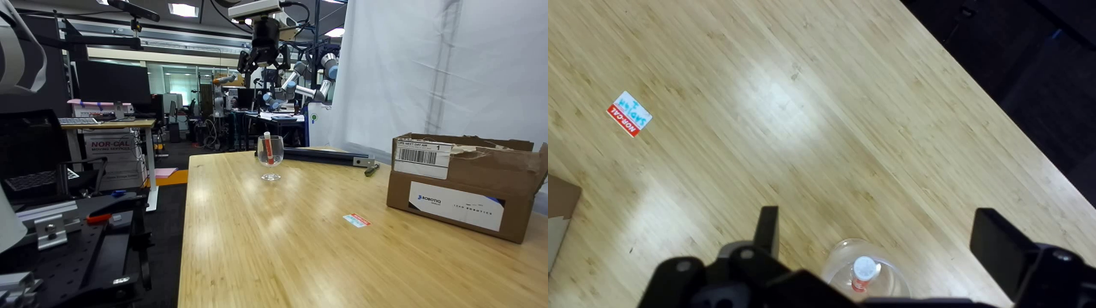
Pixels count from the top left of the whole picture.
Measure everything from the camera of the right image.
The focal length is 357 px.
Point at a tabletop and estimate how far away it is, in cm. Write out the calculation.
Pixel: (703, 88)
Edges: (556, 175), (1062, 175)
Apparent size = 1062 - 556 = 506 px
True size ~ 64.0 cm
Depth = focal length * true size / apparent size = 357 * 64.0 / 506 = 45.2 cm
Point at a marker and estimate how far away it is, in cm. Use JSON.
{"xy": [864, 271], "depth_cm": 28.9}
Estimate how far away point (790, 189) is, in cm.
45.1
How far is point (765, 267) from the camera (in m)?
0.108
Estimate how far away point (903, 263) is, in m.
0.444
